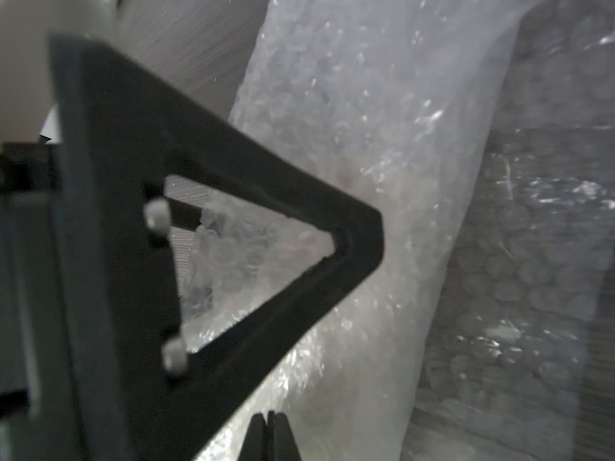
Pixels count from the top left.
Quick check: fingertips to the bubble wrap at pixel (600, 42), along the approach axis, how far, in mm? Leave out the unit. 60
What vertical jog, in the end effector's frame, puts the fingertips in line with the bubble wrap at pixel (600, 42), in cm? up: 10.2
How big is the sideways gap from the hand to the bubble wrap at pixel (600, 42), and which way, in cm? right: 11.0
